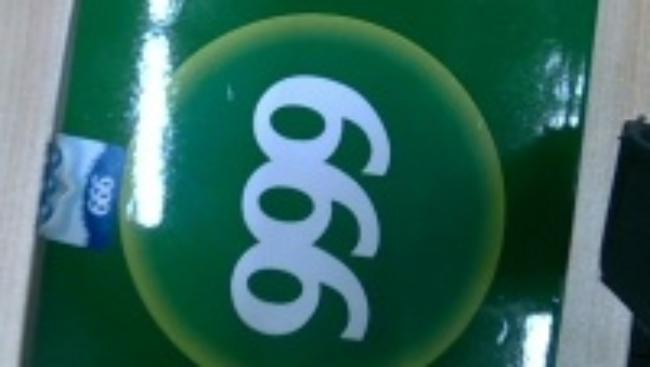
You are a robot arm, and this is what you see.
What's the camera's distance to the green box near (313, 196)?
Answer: 0.101 m
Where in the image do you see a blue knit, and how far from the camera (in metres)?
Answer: There isn't a blue knit in this view.
